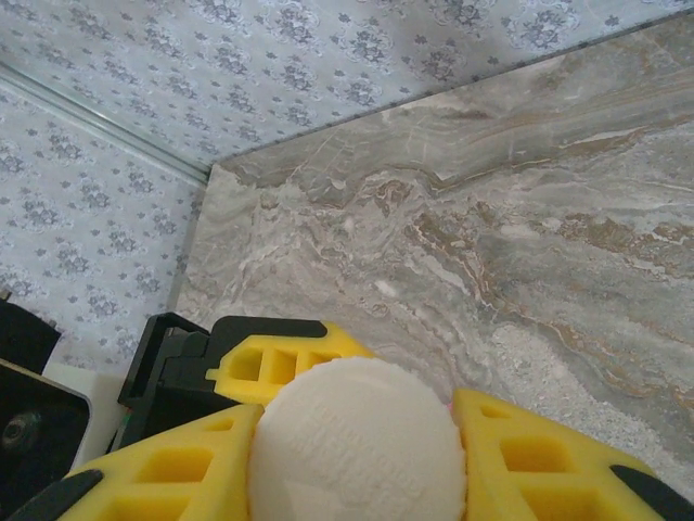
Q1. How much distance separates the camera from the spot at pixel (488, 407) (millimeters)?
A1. 82 millimeters.

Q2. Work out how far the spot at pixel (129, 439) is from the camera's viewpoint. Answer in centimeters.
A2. 13.3 centimeters.

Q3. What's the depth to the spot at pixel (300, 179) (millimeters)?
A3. 646 millimeters.

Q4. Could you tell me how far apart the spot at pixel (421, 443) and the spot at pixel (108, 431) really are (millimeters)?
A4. 118 millimeters.

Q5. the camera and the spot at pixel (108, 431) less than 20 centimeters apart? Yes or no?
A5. Yes.

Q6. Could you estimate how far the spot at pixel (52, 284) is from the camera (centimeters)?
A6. 66.2 centimeters.

